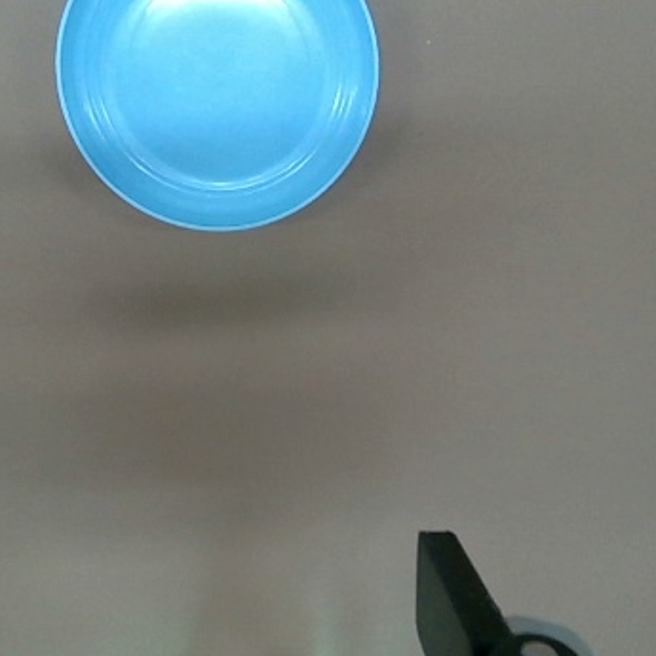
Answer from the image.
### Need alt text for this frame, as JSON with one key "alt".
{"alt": "Round blue dish on a plain grey-brown surface, with a black gripper part at the lower right"}

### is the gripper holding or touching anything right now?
Nothing that can be seen

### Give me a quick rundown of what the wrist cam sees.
A shiny round blue dish sits at the top left, cut off by the top edge of the frame. The surface under it is plain grey-brown with some soft shadows. A black part, probably a gripper finger, pokes in at the bottom right.

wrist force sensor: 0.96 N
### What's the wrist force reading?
The wrist force sensor reads 0.96 N.

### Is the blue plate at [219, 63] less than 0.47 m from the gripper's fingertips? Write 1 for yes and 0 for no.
1

